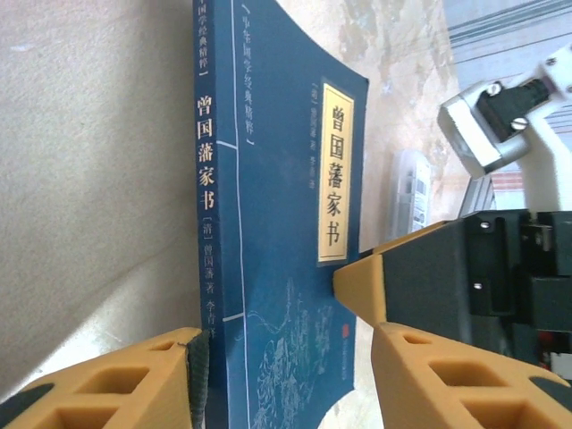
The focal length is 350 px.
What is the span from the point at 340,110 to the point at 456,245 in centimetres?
8.1

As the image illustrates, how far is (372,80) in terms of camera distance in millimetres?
240

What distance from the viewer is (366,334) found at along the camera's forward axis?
23.4 centimetres

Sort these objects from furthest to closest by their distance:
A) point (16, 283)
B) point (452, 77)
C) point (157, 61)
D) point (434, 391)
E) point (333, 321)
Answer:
1. point (452, 77)
2. point (333, 321)
3. point (157, 61)
4. point (16, 283)
5. point (434, 391)

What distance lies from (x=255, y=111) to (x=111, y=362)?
8.3 centimetres

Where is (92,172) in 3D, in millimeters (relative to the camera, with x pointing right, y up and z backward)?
(-57, 13, -105)

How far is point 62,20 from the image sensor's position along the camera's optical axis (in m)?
0.098

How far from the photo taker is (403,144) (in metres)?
0.279

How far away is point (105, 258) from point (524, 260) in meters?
0.138

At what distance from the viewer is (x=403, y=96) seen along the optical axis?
0.918 feet

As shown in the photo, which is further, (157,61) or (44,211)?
(157,61)

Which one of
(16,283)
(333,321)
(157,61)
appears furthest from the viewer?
(333,321)

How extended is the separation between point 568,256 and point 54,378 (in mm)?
136

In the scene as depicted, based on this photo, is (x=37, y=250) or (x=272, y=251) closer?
(x=37, y=250)

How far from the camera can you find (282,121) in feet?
0.424

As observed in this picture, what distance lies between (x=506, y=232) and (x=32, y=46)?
16.0 centimetres

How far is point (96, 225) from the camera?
106 mm

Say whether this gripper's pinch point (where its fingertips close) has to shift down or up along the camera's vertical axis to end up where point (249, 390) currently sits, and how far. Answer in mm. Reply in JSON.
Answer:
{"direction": "down", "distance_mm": 22}

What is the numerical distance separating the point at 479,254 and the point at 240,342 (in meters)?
0.091

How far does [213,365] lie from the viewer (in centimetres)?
10.5

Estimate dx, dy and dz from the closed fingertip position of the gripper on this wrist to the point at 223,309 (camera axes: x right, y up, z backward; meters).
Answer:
(-0.019, 0.006, -0.010)

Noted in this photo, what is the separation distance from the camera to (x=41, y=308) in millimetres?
95

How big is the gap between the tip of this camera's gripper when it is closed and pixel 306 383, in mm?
66

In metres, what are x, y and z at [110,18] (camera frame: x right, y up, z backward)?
(-0.054, 0.061, -0.108)

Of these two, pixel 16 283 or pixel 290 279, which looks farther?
pixel 290 279

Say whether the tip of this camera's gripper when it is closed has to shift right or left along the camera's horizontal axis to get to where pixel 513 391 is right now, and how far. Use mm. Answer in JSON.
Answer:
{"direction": "right", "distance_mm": 37}

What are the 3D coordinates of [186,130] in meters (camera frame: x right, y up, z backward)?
(-0.036, 0.031, -0.129)
